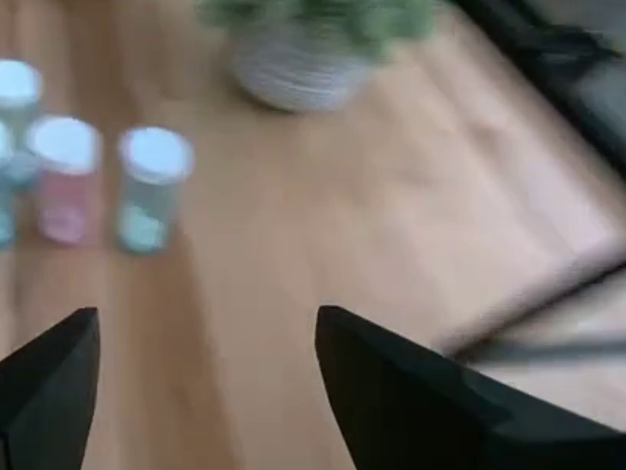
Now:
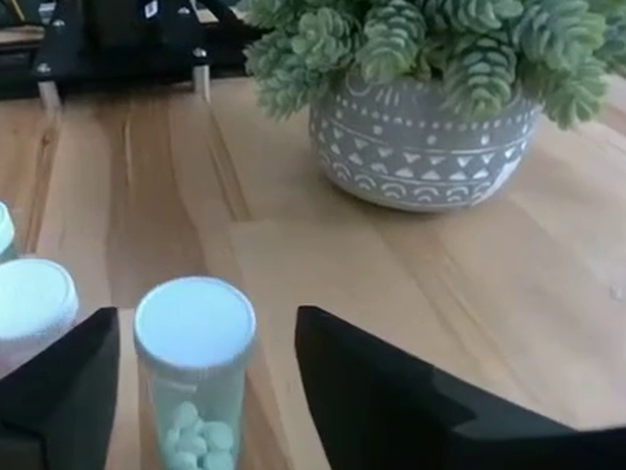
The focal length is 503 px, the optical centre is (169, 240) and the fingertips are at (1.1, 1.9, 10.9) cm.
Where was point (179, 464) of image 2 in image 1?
[131, 234]
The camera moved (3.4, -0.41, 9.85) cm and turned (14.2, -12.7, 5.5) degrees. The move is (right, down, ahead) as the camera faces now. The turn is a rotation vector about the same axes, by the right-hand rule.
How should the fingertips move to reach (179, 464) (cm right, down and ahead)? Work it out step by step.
Match in image 1: (131, 234)
Lens distortion: small
With the camera's turn undone = (131, 234) rotated by (-14.2, 12.7, -5.5) degrees = (250, 360)
Parallax in y = 360 - 464 = -104 px
Pixels from centre = 360 - 240 = 120 px
Depth = (focal length * move down - pixels from centre * move ahead) / parallax = (503 * (-0.41) - 120 * 9.85) / (-104) = (-206.23 - 1182) / (-104) = -1388.23 / (-104) = 13.3 cm
Right of the camera = (x - centre x) * depth / focal length = (179 - 169) * 13.3 / 503 = 0.3 cm
Down from the camera = (y - centre y) * depth / focal length = (464 - 240) * 13.3 / 503 = 5.9 cm
Offset = (right, down, depth) - fingertips = (0.3, 5.9, 13.3) - (1.1, 1.9, 10.9) = (-0.8, 4.0, 2.4) cm
Is that point where the fingertips would close? no
